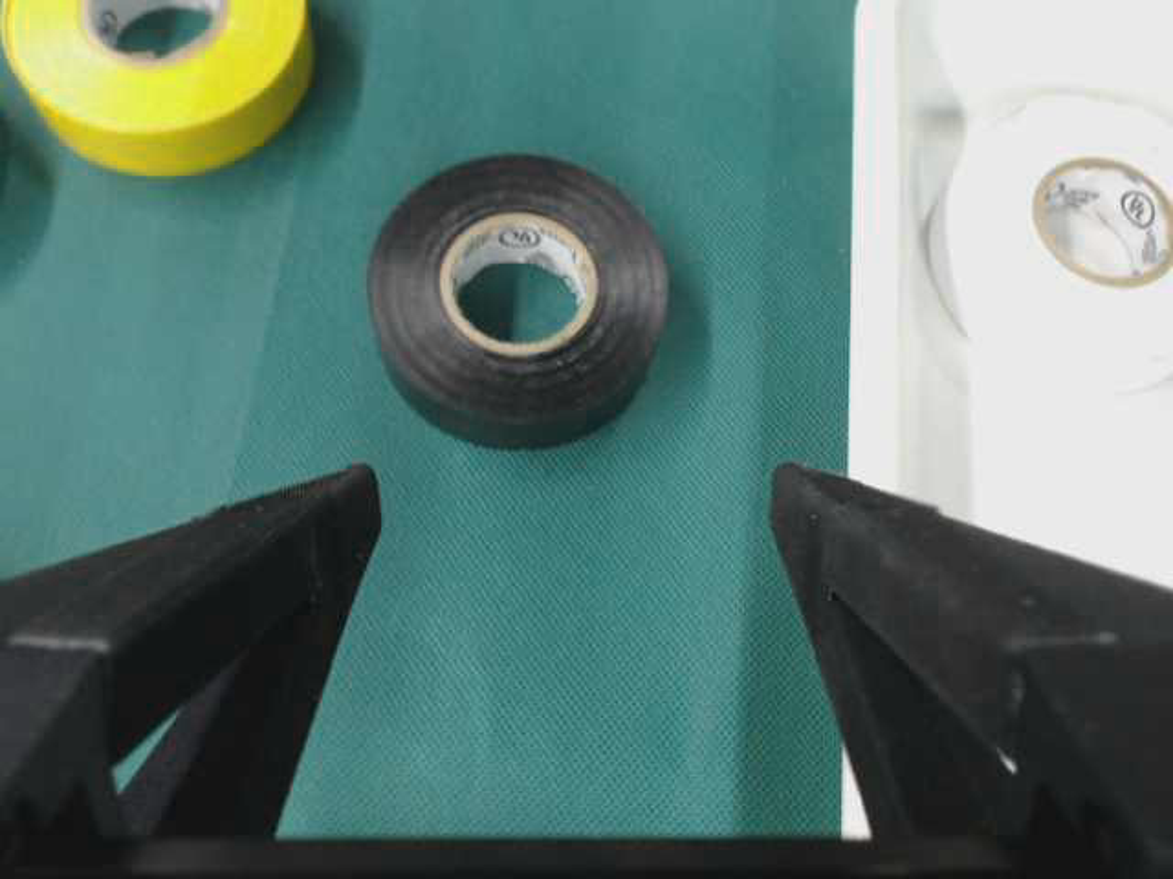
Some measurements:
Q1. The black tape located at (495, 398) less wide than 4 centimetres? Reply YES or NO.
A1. NO

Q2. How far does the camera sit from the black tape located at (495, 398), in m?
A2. 0.267 metres

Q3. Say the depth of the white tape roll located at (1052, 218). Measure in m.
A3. 0.307 metres

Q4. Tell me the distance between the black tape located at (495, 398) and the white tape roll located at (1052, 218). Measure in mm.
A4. 154 millimetres

